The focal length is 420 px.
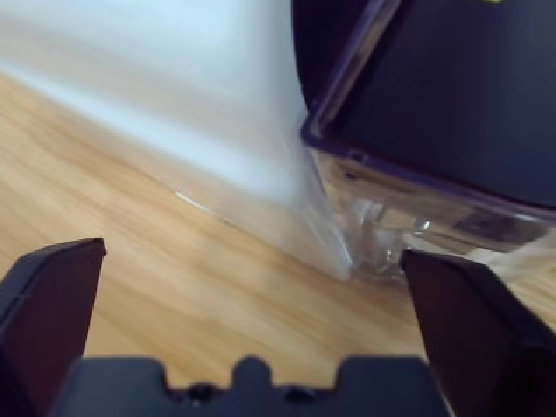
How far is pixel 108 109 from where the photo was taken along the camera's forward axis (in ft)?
0.377

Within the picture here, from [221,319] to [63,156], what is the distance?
174 millimetres

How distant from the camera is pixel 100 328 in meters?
0.256

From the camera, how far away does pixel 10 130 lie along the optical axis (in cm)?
32.2

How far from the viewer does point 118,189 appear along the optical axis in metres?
0.282

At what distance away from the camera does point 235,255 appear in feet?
0.815

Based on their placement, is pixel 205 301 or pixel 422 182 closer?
pixel 422 182

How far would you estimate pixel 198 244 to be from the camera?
0.256 metres

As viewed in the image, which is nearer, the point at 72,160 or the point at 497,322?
the point at 497,322

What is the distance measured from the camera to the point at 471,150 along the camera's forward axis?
0.066 m

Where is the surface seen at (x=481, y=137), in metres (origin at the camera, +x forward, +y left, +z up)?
(0.066, -0.030, 0.010)

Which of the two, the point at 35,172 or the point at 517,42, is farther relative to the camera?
the point at 35,172

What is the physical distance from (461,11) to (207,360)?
21.3 cm

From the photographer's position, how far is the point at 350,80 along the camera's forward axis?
0.075 metres

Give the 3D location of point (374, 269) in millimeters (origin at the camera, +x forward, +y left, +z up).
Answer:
(219, -50, -32)

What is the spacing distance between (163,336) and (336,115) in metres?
0.211
